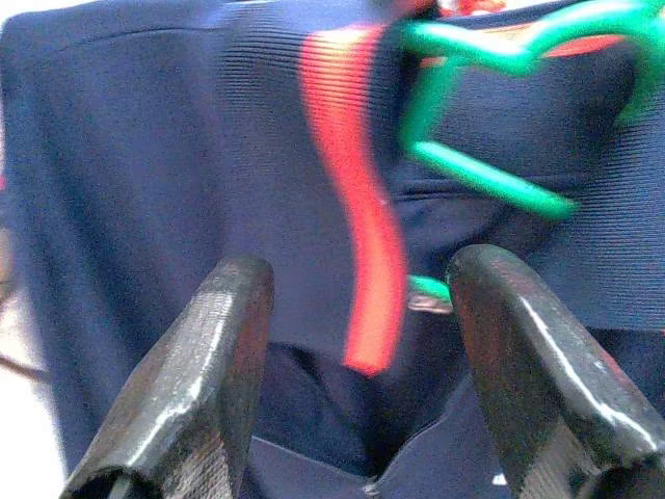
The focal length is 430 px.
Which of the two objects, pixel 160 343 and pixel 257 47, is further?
pixel 257 47

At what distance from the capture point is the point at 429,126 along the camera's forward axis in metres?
0.115

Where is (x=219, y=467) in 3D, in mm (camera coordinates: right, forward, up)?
(-17, 62, -33)

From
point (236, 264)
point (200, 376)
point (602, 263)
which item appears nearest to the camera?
point (200, 376)

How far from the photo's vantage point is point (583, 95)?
10.8 centimetres

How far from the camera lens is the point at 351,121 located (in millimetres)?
104

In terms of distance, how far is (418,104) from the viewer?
11.1 centimetres

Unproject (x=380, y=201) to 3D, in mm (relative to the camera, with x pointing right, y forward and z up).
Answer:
(13, 118, 13)

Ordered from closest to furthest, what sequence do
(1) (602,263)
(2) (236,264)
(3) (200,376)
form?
1. (3) (200,376)
2. (2) (236,264)
3. (1) (602,263)

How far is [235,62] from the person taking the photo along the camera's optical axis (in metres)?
0.106

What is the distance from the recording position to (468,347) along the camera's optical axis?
9.3cm

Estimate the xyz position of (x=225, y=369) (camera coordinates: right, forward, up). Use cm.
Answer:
(-1.6, 6.2, -1.8)

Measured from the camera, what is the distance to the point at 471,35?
3.89 inches

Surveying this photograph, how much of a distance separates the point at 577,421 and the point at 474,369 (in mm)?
35

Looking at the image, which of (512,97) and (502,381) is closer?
(502,381)

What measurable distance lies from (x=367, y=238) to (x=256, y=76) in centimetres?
5.4

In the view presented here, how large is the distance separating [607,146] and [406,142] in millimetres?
52

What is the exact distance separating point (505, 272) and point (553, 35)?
0.058 meters

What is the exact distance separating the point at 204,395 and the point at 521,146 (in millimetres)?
105

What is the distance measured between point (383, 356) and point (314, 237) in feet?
0.161

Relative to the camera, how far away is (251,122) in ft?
0.374

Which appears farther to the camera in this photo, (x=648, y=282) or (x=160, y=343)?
(x=648, y=282)

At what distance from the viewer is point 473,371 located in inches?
3.55
